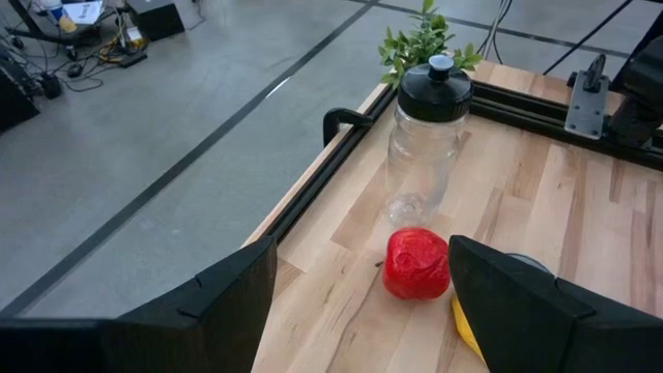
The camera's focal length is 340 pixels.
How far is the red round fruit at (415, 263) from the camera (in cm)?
35.5
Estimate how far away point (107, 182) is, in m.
1.707
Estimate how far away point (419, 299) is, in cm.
35.7
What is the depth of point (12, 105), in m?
2.030
